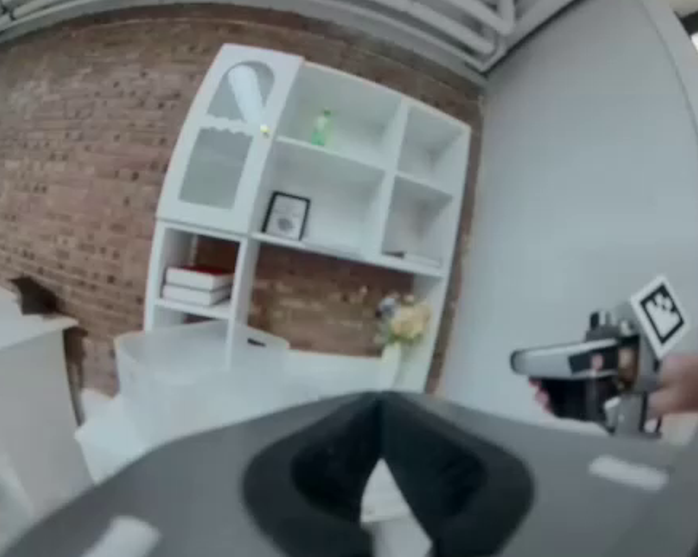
* **distance from the surface at (532,157) to the surface at (261,66):** 117.4 centimetres
* **depth reading for the surface at (532,157):** 83.5 centimetres
* **the surface at (331,313) to the surface at (301,310) dist:** 13.7 centimetres
